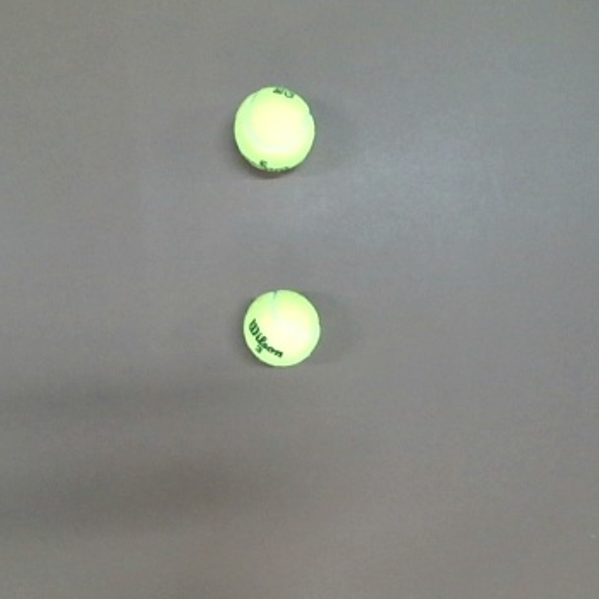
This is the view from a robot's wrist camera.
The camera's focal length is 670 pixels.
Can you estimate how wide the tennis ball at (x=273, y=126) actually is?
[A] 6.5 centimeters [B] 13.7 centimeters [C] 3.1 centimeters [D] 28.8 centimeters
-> [A] 6.5 centimeters
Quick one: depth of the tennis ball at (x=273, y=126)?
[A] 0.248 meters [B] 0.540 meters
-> [B] 0.540 meters
